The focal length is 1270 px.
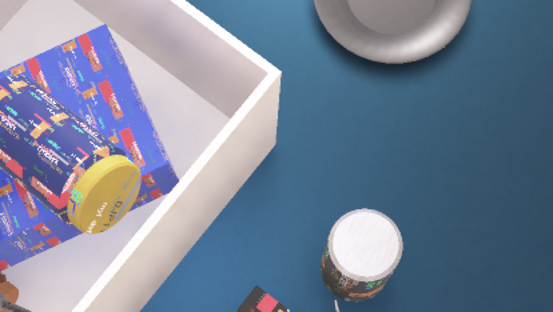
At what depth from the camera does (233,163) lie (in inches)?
44.89

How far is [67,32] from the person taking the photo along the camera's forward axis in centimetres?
129.5

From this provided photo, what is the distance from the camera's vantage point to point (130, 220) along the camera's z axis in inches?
48.99

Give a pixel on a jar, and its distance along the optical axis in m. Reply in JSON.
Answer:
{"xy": [54, 154], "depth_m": 1.012}

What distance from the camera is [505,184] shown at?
126.6cm

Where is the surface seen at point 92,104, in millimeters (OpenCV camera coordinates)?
(-164, -46, 1137)

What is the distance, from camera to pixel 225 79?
1166 millimetres

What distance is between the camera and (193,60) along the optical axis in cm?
118.7

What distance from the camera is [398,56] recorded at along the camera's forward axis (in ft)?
4.21

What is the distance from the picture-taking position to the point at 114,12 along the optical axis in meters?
1.24

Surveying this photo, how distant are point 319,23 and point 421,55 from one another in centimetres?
10.9

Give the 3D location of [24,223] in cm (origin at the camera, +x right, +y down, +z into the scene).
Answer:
(-22.0, 5.9, 110.6)
